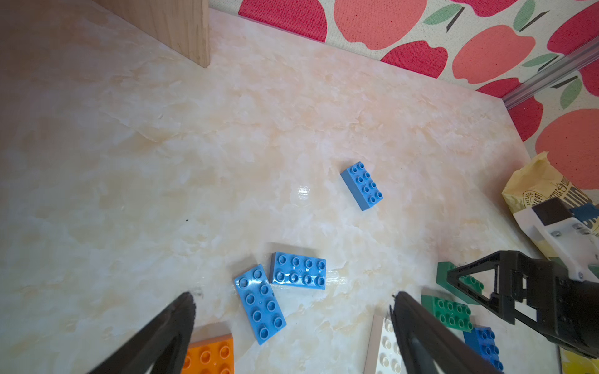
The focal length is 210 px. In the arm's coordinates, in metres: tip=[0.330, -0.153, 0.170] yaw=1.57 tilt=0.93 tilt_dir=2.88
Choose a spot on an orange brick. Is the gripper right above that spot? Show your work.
Orange brick: at (209, 359)
Going straight down, the gripper lands at: (252, 290)
Error right in the picture ~ -0.033 m
Error up in the picture ~ -0.052 m
Picture right, in the arm's axes = (cos(yaw), sin(yaw)) = (cos(1.57), sin(1.57)) = (0.001, 1.000)
Picture up, in the arm's axes = (-sin(yaw), cos(yaw)) = (-1.000, 0.001)
Move = error right * picture right + error up * picture up = -0.033 * (0.001, 1.000) + (-0.052) * (-1.000, 0.001) = (0.052, -0.033) m
Target = tip + move = (0.330, -0.153) + (0.052, -0.033) = (0.382, -0.186) m
Length of the move = sqrt(0.052**2 + (-0.033)**2) = 0.062 m
Lined up (within 0.02 m)? 0.062 >= 0.02, so no
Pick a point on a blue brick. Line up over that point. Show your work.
Blue brick: at (260, 305)
Going straight down, the gripper lands at: (252, 290)
Error right in the picture ~ 0.011 m
Error up in the picture ~ -0.014 m
Picture right, in the arm's axes = (cos(yaw), sin(yaw)) = (cos(1.57), sin(1.57)) = (0.001, 1.000)
Picture up, in the arm's axes = (-sin(yaw), cos(yaw)) = (-1.000, 0.001)
Move = error right * picture right + error up * picture up = 0.011 * (0.001, 1.000) + (-0.014) * (-1.000, 0.001) = (0.014, 0.011) m
Target = tip + move = (0.330, -0.153) + (0.014, 0.011) = (0.344, -0.142) m
Length of the move = sqrt(0.014**2 + 0.011**2) = 0.018 m
Lined up before the move (within 0.02 m)? 0.018 < 0.02, so yes
